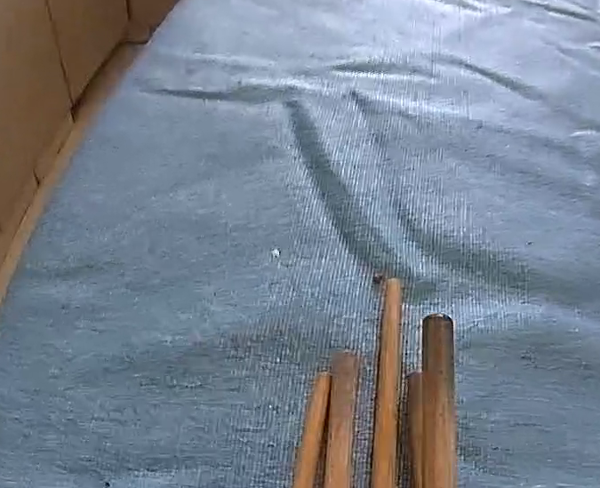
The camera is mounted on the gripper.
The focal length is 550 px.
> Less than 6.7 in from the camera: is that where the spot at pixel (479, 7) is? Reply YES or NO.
NO
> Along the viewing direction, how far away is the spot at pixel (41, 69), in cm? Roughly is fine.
112 cm
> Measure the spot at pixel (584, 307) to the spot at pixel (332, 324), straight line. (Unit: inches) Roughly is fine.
4 in
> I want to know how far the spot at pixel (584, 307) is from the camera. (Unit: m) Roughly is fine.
0.18 m
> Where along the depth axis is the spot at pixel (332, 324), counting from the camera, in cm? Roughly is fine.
18 cm
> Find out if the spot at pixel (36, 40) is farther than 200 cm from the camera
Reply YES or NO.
NO
